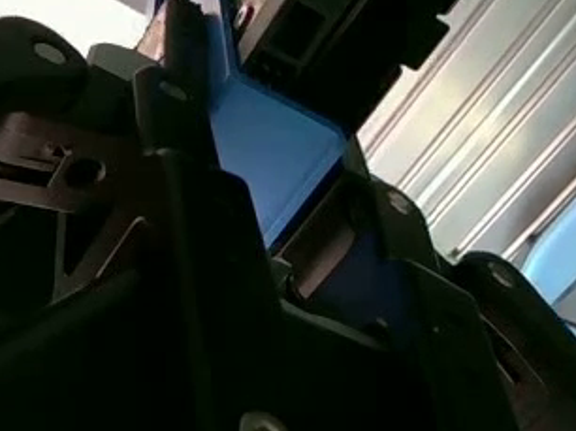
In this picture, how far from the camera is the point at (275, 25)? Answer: 13 centimeters or so.
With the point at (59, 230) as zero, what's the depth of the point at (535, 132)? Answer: Looks like 46 centimeters.
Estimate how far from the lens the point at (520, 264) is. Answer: Estimated at 59 centimeters.
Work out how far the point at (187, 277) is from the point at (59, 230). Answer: That's roughly 4 centimeters.
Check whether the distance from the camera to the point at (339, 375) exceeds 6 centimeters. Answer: yes
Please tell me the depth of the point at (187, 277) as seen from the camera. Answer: About 8 centimeters from the camera.
